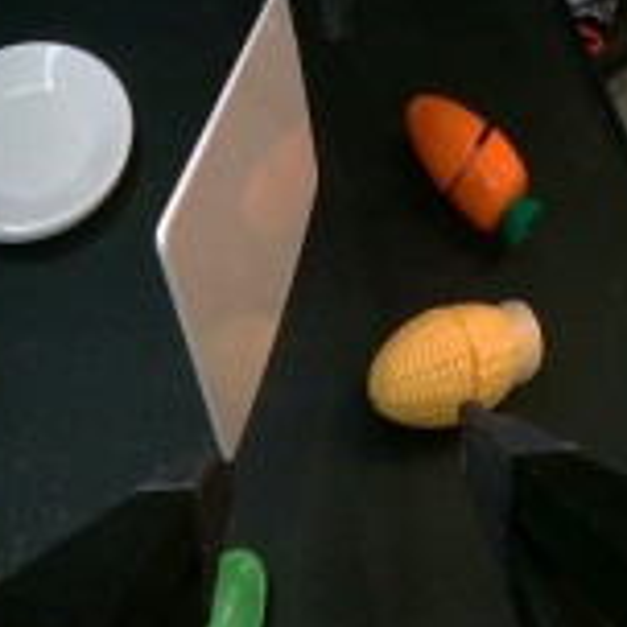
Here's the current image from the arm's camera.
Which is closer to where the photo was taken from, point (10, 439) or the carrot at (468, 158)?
Point (10, 439).

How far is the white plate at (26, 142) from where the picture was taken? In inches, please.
Approx. 13.4 in.

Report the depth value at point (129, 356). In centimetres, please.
Approx. 29.9 cm.

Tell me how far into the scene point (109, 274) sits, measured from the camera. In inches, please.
Approx. 12.5 in.

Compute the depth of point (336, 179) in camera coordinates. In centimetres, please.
Approx. 35.6 cm.

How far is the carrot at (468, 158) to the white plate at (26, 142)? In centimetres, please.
Approx. 22.7 cm.

